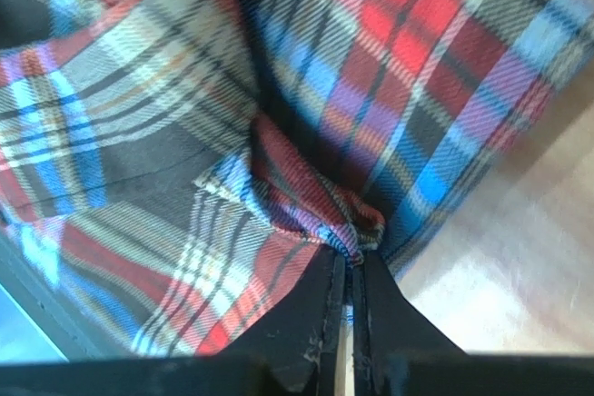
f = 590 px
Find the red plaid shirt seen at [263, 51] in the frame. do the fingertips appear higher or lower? Lower
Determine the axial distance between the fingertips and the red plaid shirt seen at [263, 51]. 1.7 inches
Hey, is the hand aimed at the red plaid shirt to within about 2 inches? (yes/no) Yes
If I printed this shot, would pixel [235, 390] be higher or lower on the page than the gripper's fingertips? Lower
